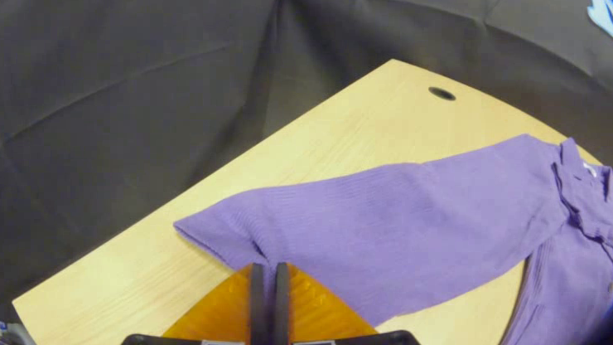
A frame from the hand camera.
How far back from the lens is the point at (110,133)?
about 532 millimetres
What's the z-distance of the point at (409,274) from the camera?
about 157 millimetres
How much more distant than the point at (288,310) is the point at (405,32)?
about 509 millimetres
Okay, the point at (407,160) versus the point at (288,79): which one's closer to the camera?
the point at (407,160)
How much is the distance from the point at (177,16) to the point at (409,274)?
about 758 millimetres
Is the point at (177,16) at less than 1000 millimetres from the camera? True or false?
true
